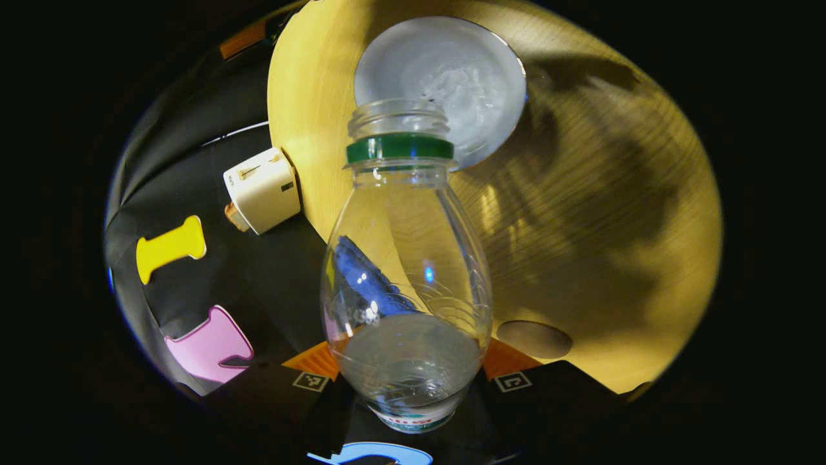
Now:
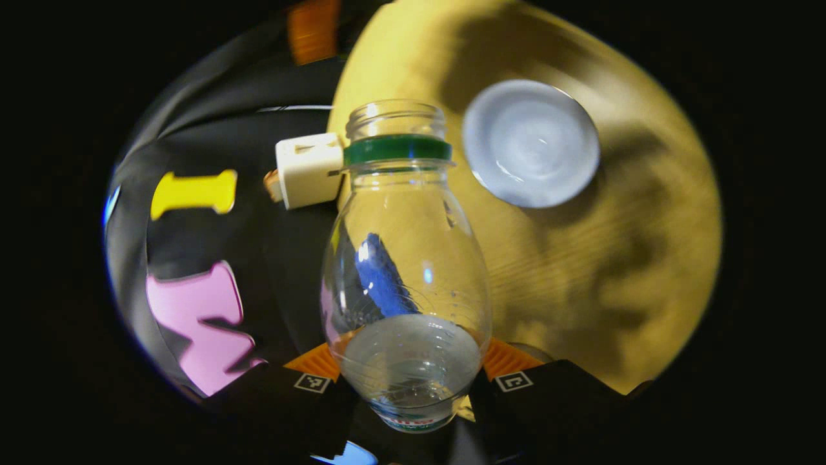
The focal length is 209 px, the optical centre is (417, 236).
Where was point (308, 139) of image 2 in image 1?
[251, 161]
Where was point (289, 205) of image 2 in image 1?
[257, 231]
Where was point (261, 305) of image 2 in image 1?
[265, 337]
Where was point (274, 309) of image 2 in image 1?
[279, 336]
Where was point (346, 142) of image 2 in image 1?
[288, 153]
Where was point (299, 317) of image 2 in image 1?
[305, 337]
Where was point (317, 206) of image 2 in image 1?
[285, 223]
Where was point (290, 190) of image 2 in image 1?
[251, 216]
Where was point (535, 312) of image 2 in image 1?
[527, 280]
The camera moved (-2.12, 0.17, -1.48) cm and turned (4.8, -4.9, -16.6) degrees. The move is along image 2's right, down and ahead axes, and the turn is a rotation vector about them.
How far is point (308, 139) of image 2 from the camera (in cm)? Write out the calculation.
Same point in image 1: (251, 161)
Lens distortion: too large to triangulate
Depth ≈ 38.3 cm
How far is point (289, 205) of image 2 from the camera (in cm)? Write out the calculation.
Same point in image 1: (257, 231)
Lens distortion: too large to triangulate
Depth ≈ 48.2 cm
